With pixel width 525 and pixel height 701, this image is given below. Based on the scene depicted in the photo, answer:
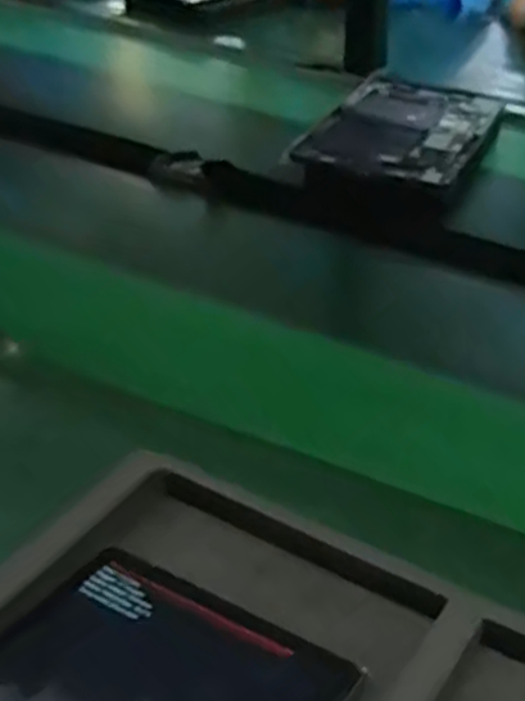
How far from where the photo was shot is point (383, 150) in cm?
88.4

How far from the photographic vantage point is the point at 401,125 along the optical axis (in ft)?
3.06

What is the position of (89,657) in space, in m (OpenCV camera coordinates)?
(-0.165, 0.294, 0.768)

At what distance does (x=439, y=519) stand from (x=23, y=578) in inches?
9.46

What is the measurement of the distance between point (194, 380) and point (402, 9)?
0.94 m

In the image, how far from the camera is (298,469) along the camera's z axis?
53.6 cm

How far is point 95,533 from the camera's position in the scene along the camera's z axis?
1.481 feet

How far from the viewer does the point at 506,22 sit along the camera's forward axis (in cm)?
134.2

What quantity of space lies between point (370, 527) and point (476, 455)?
0.11 metres

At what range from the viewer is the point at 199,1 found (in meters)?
1.32

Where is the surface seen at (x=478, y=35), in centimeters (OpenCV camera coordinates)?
(36.6, -50.5, 145.2)

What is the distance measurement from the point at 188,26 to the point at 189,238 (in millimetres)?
596

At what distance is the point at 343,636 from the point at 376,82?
756 millimetres

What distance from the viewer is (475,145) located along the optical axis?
0.90 meters

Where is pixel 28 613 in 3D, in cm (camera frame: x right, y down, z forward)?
(-11.7, 13.4, 41.5)

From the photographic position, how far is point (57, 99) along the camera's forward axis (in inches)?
51.00

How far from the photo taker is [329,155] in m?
0.88
